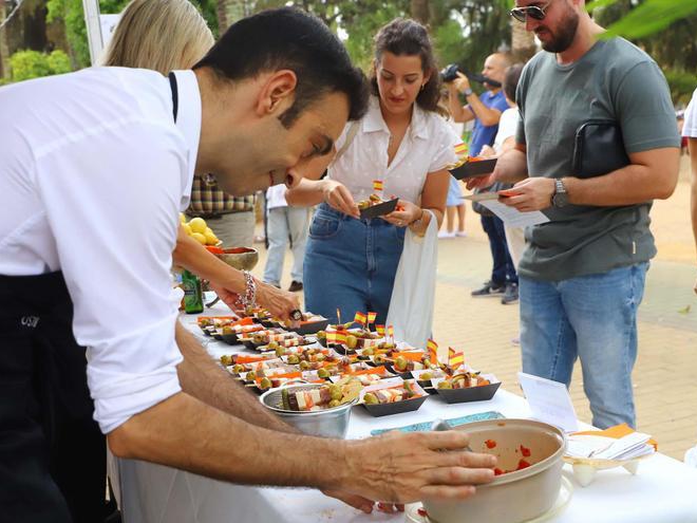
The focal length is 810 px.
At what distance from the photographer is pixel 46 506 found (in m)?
1.31

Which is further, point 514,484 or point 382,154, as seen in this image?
point 382,154

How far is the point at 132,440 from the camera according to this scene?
109cm

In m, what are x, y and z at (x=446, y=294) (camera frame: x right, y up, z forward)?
(0.87, -0.29, 7.28)

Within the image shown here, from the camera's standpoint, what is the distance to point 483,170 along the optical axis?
8.80 ft

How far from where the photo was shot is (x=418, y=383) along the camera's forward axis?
195 centimetres

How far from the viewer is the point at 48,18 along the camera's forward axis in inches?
660

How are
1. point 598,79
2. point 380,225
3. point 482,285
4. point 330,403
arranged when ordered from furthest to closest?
1. point 482,285
2. point 380,225
3. point 598,79
4. point 330,403

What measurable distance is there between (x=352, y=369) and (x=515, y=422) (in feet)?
2.44

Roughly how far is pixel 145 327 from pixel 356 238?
192 cm

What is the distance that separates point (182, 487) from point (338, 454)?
0.78 metres

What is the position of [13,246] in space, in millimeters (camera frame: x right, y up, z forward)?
(-473, 21, 1117)

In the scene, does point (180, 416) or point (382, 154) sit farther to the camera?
point (382, 154)

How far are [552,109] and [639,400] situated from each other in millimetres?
2194

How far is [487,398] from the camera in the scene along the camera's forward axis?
1903mm

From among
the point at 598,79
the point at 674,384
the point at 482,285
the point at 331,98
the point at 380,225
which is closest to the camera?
the point at 331,98

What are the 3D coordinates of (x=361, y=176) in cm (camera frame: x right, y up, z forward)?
(5, 32, 304)

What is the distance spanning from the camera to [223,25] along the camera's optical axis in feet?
28.9

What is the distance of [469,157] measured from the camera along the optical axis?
2697mm

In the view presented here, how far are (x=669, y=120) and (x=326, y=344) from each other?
117cm

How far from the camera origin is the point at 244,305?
269 cm

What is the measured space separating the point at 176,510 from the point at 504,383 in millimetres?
3031

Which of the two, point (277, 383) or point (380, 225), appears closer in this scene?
point (277, 383)
